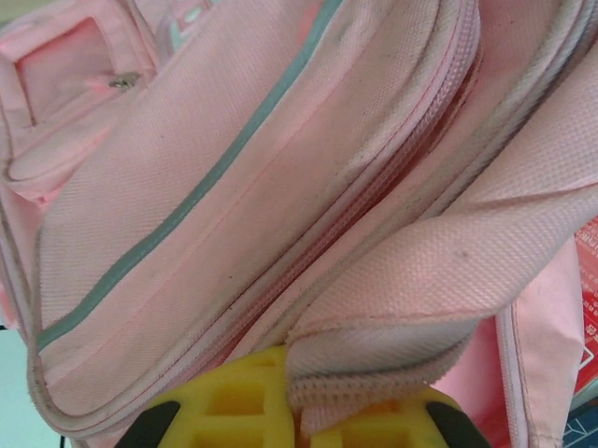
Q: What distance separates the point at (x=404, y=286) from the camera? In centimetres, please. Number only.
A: 6.5
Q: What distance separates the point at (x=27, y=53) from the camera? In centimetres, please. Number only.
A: 27.2
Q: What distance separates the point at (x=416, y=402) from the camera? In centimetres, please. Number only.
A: 6.3
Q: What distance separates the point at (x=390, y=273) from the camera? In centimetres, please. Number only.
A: 6.7
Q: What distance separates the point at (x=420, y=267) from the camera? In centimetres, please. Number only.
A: 6.6
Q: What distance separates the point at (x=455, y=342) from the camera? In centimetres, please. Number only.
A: 6.5
